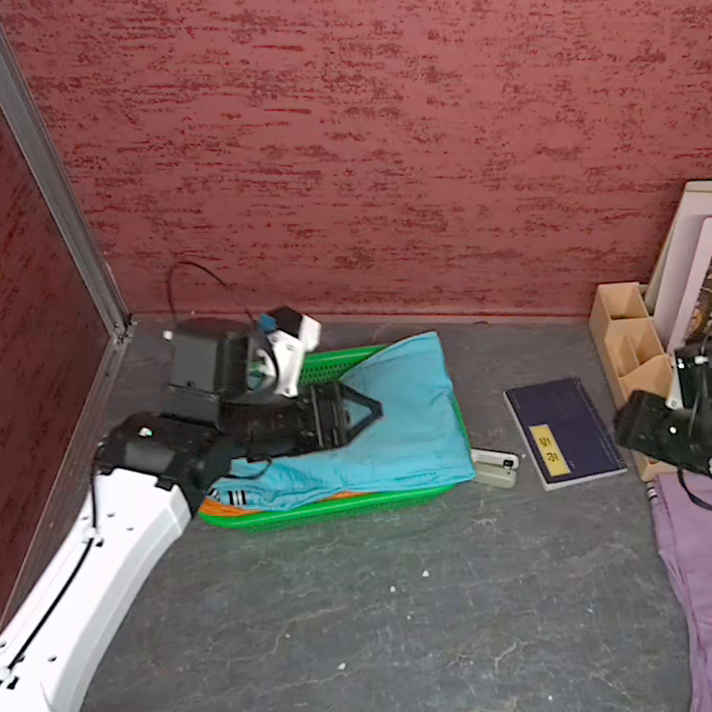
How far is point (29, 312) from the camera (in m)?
1.003
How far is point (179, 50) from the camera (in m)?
0.895
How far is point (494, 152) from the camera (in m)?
1.009
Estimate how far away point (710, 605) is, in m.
0.897
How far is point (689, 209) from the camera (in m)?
0.977
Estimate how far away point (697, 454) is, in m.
0.676
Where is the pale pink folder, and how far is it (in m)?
(709, 208), 0.994 m
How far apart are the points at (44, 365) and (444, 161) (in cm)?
66.6
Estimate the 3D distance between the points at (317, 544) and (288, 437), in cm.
35.2
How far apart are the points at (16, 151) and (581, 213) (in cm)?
82.4
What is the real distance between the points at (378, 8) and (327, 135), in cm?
19.4
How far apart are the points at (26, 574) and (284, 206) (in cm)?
65.1
